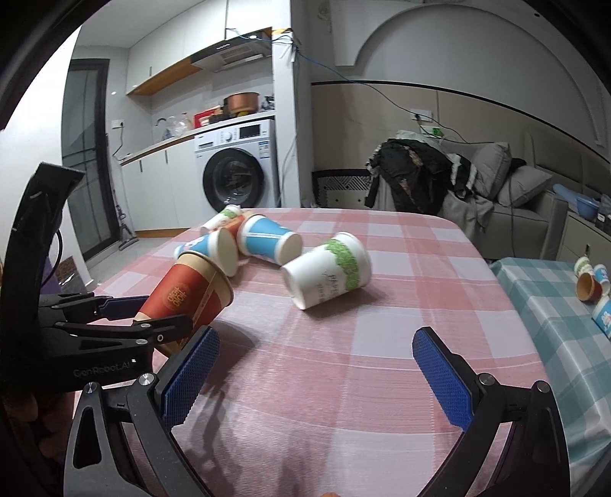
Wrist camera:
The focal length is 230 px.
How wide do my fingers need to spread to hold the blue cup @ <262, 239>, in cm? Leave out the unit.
5.8
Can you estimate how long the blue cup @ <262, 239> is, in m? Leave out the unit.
0.104
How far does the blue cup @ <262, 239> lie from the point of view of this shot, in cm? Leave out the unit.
33.5
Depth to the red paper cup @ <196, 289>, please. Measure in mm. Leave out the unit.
174
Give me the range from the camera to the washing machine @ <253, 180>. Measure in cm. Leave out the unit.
141.2
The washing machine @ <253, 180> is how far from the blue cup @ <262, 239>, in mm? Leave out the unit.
1236
